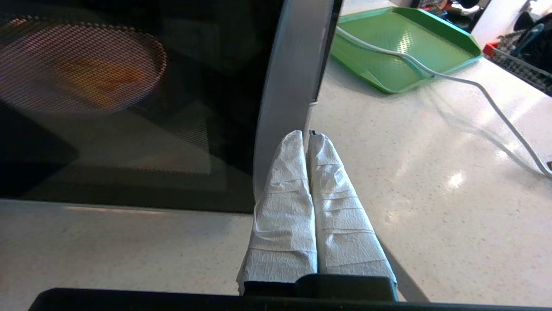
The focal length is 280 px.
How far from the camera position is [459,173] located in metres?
0.442

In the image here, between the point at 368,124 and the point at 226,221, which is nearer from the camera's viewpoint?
the point at 226,221

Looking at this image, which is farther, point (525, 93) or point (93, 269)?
point (525, 93)

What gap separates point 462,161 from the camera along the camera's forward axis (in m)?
0.460

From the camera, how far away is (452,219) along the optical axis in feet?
1.262

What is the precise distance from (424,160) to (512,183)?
0.142 metres

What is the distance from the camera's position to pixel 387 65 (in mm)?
637

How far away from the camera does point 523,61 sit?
3.752 feet

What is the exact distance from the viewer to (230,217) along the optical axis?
34.9cm

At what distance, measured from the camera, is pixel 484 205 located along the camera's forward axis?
0.406 metres

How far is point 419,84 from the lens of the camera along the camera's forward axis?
593 mm

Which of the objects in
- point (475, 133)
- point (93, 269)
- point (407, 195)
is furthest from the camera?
point (475, 133)

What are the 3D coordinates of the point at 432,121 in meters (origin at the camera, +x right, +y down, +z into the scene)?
(0.289, -0.066, 0.517)

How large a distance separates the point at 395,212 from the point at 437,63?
0.471 meters

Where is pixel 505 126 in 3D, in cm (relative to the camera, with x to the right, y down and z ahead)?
(43.8, -5.8, 53.1)

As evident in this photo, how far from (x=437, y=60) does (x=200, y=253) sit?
2.269 feet

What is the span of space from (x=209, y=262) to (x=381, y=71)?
0.534 metres
